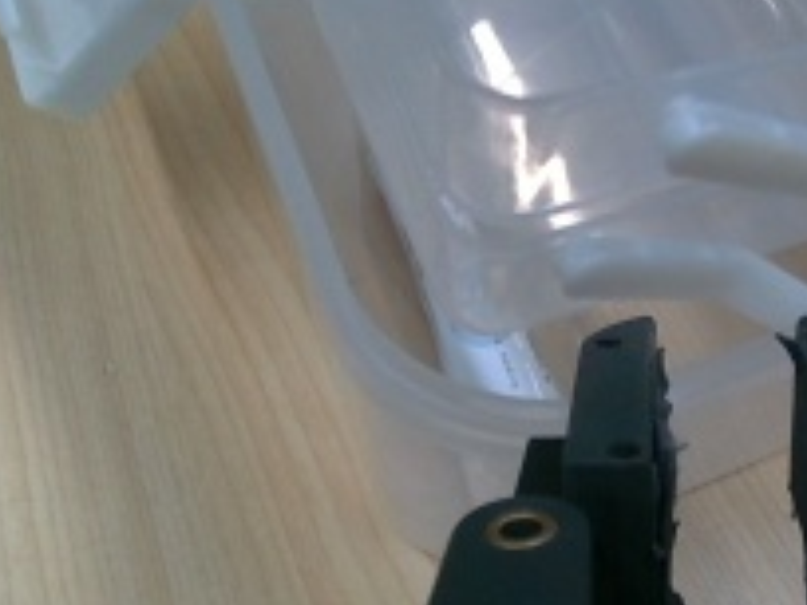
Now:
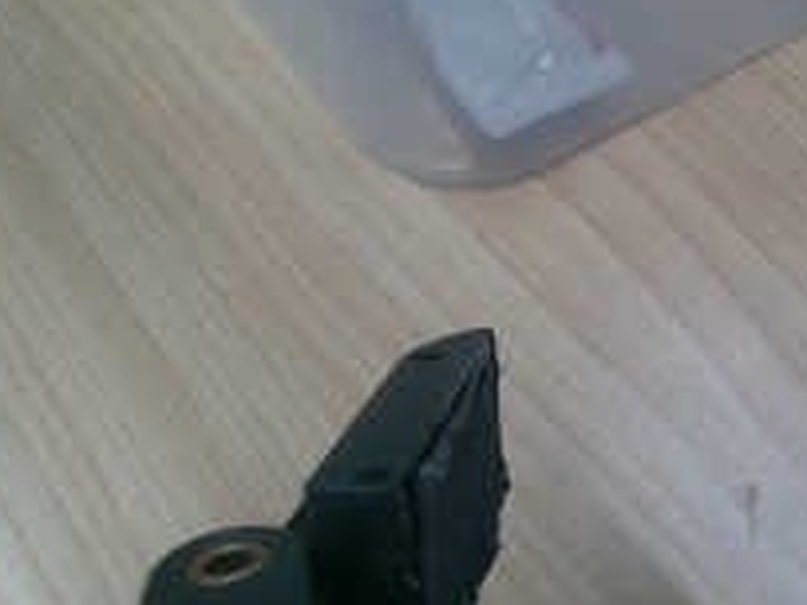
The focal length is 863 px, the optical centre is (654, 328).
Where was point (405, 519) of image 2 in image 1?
on the gripper
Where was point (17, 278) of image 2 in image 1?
[105, 593]
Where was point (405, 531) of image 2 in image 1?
on the gripper
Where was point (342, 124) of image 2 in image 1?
[379, 490]
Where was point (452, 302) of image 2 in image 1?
out of view
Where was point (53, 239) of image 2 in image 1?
[139, 561]
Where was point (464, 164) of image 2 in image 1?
hidden
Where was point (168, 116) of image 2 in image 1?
[250, 462]
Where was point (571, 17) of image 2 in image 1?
hidden
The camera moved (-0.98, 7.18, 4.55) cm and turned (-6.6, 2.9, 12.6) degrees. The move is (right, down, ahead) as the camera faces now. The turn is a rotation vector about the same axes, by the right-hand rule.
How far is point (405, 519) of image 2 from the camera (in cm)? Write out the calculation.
Same point in image 1: it moves with the camera, so can't triangulate
Estimated depth ≈ 6.9 cm
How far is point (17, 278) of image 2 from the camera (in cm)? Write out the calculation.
Same point in image 1: (105, 593)
Lens distortion: small
With the camera's turn undone = (105, 593) rotated by (6.6, -2.9, -12.6) degrees = (124, 611)
Disparity in y = 611 - 278 = 333 px
Pixels from centre = 611 - 328 = 283 px
Depth = (focal length × move down - pixels from centre × move ahead) / disparity = (863 × 7.18 - 283 × 4.55) / 333 = (6196.34 - 1287.65) / 333 = 4908.69 / 333 = 14.7 cm
